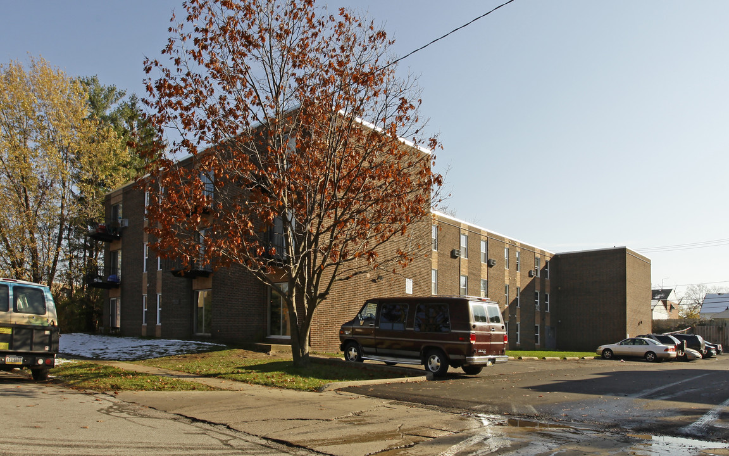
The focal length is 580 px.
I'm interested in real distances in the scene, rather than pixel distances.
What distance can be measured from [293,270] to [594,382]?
8.62 metres

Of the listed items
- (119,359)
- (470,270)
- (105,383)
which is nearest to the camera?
(105,383)

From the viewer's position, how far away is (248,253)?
14273 mm

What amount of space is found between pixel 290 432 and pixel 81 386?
6927 millimetres

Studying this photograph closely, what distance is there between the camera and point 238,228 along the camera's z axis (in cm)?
1382

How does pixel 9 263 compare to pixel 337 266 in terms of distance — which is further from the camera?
pixel 9 263

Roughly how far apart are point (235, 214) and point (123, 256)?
22.6m

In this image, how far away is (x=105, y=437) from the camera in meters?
7.48

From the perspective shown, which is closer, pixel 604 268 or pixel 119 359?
pixel 119 359

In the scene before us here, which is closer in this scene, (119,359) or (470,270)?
(119,359)

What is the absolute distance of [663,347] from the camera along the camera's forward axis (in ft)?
102

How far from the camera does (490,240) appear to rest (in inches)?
1585

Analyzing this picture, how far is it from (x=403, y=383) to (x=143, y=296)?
21865 mm

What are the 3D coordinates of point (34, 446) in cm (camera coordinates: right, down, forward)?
(-385, 254, 676)

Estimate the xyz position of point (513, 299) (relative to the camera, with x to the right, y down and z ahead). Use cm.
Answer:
(1088, 525, 4238)

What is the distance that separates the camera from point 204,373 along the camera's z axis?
51.6ft

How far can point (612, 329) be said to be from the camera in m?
44.8

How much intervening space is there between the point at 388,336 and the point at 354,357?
1638 mm

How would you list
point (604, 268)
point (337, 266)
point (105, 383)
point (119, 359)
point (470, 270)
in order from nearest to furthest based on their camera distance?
point (105, 383), point (337, 266), point (119, 359), point (470, 270), point (604, 268)

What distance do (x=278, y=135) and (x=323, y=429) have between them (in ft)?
27.3

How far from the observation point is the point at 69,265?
36.8 m

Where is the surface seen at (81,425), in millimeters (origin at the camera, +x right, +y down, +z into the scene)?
(-3984, 2779, 8180)

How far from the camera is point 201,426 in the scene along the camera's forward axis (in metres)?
8.61
